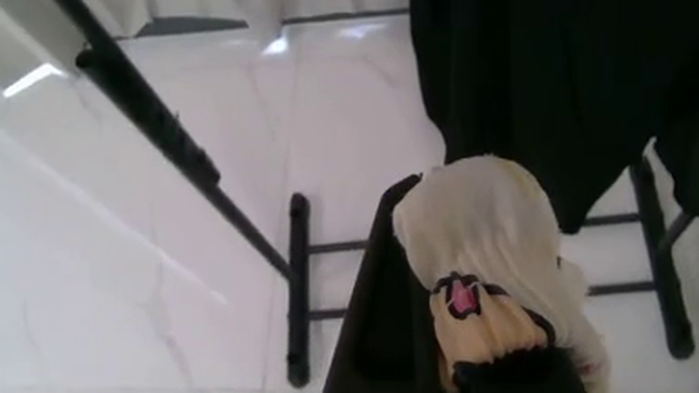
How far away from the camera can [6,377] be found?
1.270m

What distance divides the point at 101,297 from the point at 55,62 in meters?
0.644

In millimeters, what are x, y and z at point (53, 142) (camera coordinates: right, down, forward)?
(-743, -135, 1520)

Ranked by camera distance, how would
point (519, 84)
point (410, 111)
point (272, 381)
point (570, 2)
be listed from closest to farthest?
1. point (570, 2)
2. point (519, 84)
3. point (272, 381)
4. point (410, 111)

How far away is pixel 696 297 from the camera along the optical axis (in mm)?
1091

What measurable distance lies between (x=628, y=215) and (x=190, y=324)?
0.937 metres

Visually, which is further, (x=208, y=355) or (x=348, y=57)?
(x=348, y=57)

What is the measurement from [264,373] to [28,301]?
586mm

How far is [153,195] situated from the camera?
55.57 inches

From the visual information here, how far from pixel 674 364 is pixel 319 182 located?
0.807 metres

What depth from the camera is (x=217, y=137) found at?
4.778 ft

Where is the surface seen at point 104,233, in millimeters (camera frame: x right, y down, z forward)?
(-564, 87, 1389)

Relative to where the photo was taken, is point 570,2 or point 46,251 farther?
point 46,251

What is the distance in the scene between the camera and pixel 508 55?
582 mm

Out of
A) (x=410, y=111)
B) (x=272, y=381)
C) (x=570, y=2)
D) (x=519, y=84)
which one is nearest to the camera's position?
(x=570, y=2)

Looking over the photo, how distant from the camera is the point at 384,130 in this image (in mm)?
1376

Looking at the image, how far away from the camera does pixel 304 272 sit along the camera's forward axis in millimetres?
1237

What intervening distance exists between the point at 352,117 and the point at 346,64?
154 mm

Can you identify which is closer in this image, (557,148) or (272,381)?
(557,148)

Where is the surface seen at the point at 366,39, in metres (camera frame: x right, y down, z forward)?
(0.046, -0.394, 1.490)

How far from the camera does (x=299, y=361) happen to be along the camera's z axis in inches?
45.10

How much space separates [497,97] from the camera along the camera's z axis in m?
0.650

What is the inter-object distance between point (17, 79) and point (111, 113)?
29.8 cm
